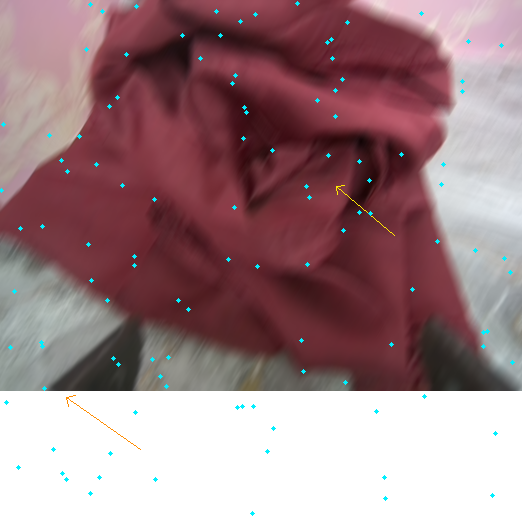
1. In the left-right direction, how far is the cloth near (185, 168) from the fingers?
left: 3 centimetres
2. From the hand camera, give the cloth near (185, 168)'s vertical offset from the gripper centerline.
up: 4 centimetres
